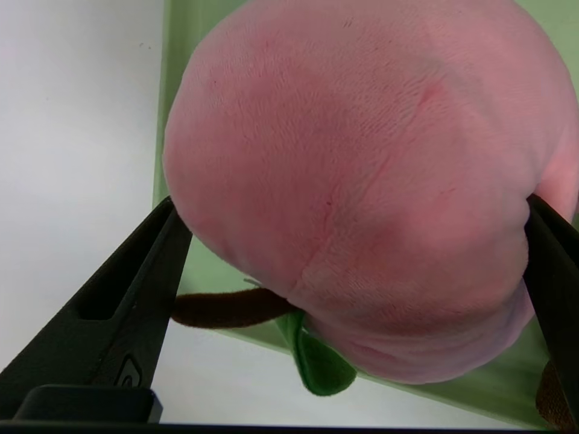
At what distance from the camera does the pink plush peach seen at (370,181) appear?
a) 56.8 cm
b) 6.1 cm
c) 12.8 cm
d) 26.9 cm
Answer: b
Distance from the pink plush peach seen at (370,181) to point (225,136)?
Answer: 2.6 cm.
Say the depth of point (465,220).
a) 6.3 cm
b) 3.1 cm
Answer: a
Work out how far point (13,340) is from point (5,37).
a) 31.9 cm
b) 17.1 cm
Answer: b
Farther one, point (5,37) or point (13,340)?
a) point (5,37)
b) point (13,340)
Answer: b
